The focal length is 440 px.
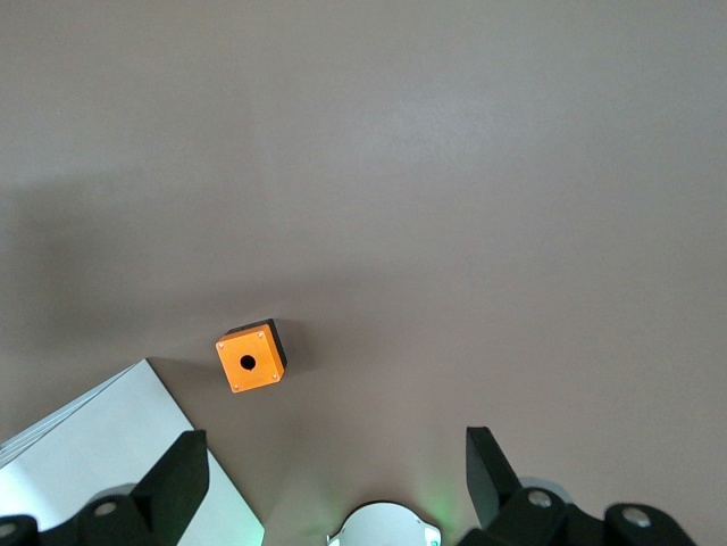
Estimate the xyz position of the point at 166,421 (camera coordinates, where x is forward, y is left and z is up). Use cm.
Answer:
(63.5, 29.1, -21.3)

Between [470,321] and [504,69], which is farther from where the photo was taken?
[470,321]

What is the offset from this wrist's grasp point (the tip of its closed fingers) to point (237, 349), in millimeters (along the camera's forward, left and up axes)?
(441, 166, -43)

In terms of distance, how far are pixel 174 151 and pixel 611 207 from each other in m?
0.63

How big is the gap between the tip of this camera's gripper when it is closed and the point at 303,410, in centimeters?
55.6

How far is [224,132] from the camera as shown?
611 millimetres

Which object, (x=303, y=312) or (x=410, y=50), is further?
(x=303, y=312)

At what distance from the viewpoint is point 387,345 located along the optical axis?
66.9 centimetres

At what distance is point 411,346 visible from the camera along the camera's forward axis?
2.195 ft

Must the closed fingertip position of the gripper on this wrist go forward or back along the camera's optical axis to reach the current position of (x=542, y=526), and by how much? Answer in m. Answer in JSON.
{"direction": "back", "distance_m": 0.070}

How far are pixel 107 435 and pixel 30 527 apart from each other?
1.652 feet

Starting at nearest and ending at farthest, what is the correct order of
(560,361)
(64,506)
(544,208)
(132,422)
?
(64,506) → (132,422) → (544,208) → (560,361)

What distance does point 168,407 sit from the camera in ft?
2.16

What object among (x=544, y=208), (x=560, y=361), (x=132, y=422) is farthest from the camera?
(x=560, y=361)

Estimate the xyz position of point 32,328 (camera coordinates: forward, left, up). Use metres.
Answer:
(0.668, 0.513, -0.082)

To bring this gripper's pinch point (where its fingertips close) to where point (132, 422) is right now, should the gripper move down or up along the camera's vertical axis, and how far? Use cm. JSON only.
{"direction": "down", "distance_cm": 13.3}

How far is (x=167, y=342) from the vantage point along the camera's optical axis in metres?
0.67

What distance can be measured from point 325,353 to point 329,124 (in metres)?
0.33

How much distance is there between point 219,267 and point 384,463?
1.325ft

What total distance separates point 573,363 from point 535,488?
63.2 cm

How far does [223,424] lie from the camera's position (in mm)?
697

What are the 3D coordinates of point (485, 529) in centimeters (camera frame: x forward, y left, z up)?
(9.1, -2.5, -5.3)

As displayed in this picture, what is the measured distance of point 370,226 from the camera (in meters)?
0.63

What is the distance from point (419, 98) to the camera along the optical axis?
600mm

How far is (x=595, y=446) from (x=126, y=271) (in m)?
0.78

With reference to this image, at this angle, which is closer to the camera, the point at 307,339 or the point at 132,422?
the point at 132,422

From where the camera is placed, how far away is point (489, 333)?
26.13 inches
